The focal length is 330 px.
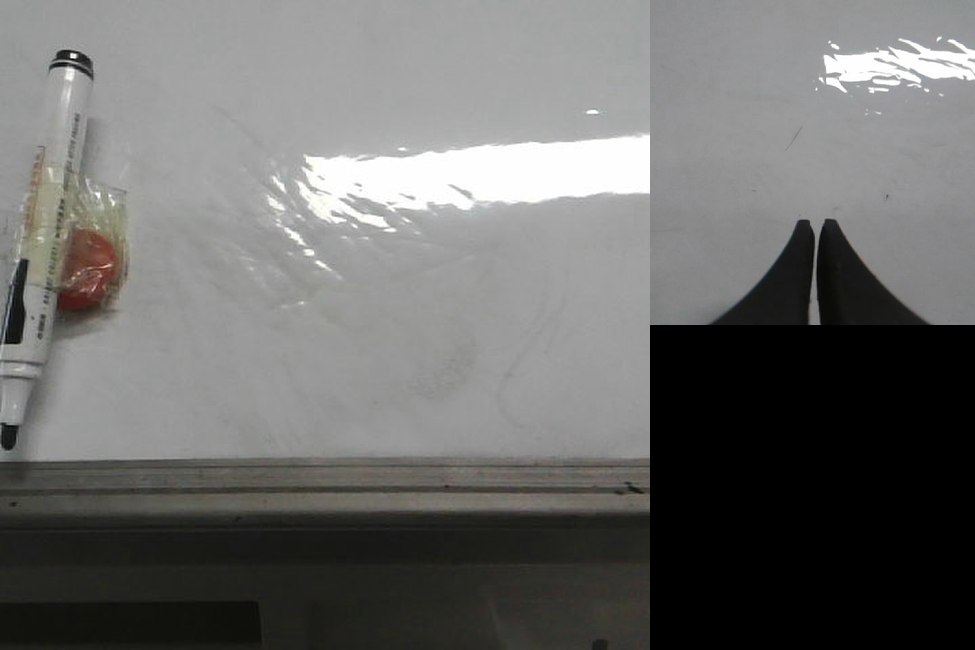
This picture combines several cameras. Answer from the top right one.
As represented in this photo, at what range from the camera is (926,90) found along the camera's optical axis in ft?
0.696

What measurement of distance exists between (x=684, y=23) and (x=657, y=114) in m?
0.059

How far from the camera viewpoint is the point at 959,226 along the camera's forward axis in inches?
7.94

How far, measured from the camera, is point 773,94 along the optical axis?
0.673 feet

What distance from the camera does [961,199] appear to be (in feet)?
0.669

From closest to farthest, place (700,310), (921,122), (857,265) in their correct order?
(857,265), (700,310), (921,122)

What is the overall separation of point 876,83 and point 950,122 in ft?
0.174

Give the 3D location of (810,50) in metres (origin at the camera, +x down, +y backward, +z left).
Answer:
(-0.072, -0.210, 0.001)

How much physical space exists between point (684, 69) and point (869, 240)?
15.2cm

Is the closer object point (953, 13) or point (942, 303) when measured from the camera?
point (942, 303)

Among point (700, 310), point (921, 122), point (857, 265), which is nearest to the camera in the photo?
point (857, 265)

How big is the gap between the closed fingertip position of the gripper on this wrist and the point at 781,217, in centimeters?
8.2

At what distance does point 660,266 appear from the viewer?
190mm

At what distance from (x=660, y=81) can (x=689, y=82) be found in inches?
0.66

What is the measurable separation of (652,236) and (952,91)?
20.1cm

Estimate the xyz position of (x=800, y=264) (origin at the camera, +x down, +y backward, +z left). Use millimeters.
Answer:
(25, -84, 3)

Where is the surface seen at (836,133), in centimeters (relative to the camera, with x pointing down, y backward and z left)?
(-1.8, -20.5, -1.5)

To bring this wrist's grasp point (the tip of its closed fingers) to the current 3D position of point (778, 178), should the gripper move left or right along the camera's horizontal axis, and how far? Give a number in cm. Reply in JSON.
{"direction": "left", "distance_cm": 2.2}

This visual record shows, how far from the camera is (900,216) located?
0.659ft

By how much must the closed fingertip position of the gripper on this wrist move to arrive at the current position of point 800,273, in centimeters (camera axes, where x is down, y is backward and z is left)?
(-0.2, 3.7, 0.4)

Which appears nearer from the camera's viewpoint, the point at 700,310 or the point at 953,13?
the point at 700,310

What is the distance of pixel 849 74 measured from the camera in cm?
21.0

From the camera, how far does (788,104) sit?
0.673 feet

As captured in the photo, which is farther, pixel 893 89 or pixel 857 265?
pixel 893 89

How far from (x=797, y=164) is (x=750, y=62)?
70 millimetres

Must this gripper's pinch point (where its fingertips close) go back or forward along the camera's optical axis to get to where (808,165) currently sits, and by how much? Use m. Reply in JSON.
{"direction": "forward", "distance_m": 0.084}

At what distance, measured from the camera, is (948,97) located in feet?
0.697
